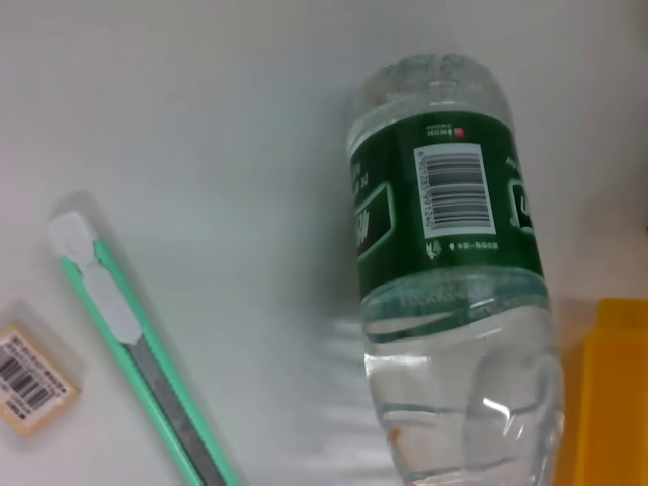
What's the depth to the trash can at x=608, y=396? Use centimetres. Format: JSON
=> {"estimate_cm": 24.1}
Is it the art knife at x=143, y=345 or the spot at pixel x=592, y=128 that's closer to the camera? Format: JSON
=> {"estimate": "art knife at x=143, y=345"}
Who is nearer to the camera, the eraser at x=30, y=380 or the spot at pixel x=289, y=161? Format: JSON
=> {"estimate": "eraser at x=30, y=380"}
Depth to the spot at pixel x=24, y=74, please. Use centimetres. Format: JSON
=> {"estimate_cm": 20.7}
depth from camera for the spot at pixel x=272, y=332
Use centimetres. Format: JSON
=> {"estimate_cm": 23.6}
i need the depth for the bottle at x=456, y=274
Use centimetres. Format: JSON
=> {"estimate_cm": 17.4}
